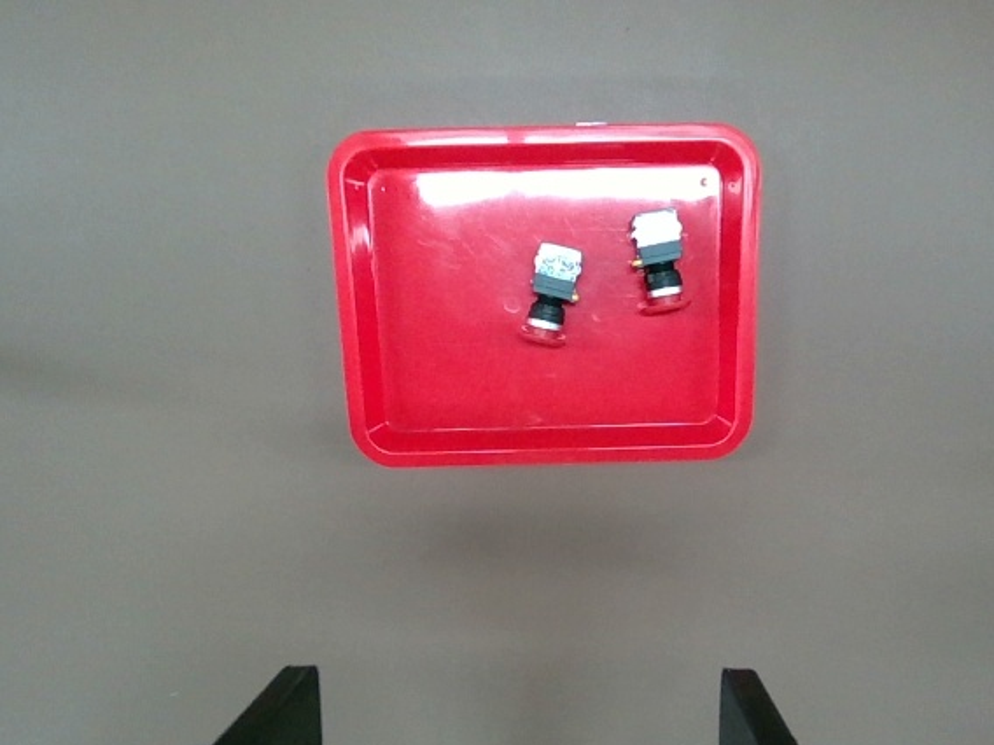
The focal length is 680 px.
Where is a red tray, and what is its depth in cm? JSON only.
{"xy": [441, 214], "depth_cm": 55.1}
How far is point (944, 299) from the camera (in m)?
0.573
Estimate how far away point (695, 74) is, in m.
0.532
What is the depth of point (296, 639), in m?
0.634
